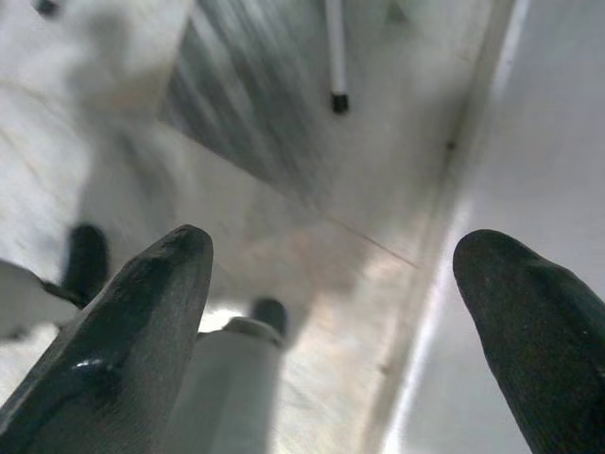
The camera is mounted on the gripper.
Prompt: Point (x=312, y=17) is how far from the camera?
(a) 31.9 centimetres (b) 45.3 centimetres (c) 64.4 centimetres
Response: c

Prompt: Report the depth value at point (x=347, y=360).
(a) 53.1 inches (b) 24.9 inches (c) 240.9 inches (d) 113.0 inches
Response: b

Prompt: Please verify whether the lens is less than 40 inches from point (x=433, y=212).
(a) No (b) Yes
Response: b

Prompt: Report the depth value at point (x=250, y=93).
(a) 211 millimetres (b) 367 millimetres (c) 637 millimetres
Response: c

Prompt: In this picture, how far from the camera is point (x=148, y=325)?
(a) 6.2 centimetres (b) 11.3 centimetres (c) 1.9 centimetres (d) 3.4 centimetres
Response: a

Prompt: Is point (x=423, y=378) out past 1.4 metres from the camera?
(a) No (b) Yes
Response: a

